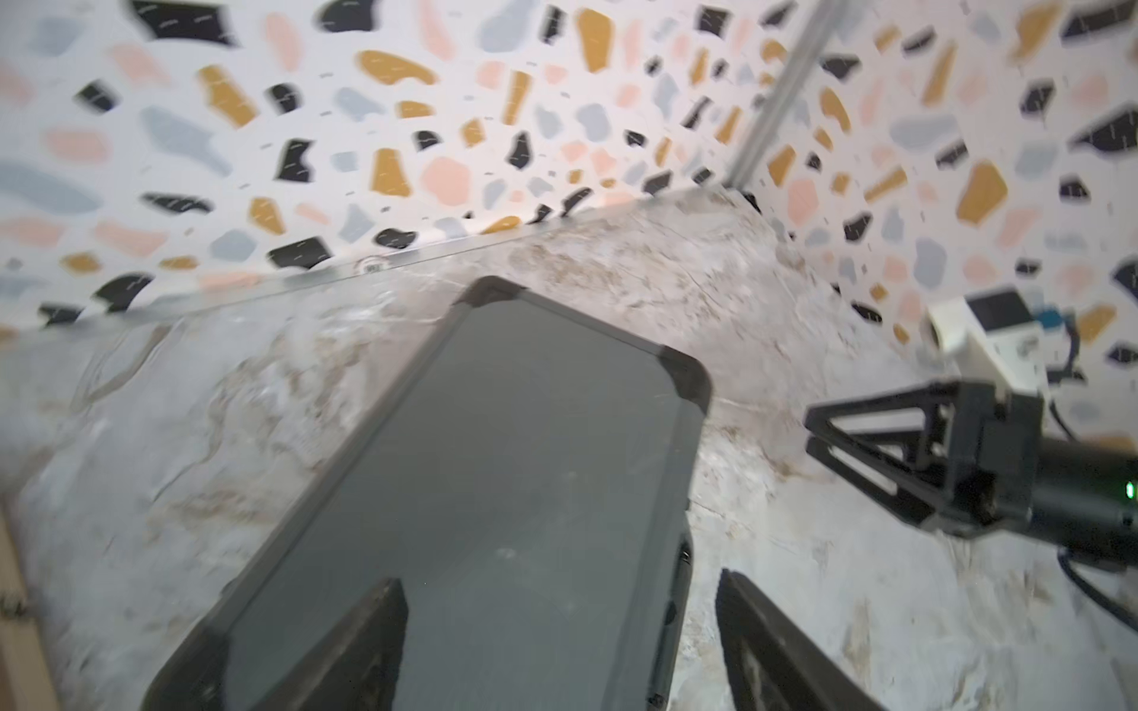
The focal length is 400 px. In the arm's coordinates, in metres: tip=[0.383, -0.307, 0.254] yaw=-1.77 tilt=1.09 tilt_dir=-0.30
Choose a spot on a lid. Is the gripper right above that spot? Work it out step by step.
Lid: at (493, 480)
Where the gripper would land: (512, 637)
Offset right in the image ≈ -0.018 m
Offset up in the image ≈ 0.078 m
Image right, in the arm's axes = (cos(yaw), sin(yaw)) = (cos(-1.77), sin(-1.77)) = (-0.198, -0.980)
Image up, in the arm's axes = (-sin(yaw), cos(yaw)) = (0.980, -0.198)
Move = offset right × image right + offset up × image up = -0.018 × (-0.198, -0.980) + 0.078 × (0.980, -0.198) = (0.080, 0.002) m
New position = tip + move = (0.383, -0.307) + (0.080, 0.002) = (0.463, -0.305) m
Distance to move = √(0.080² + 0.002²) = 0.080 m
Lined up (within 0.02 m)? 0.080 ≥ 0.02, so no
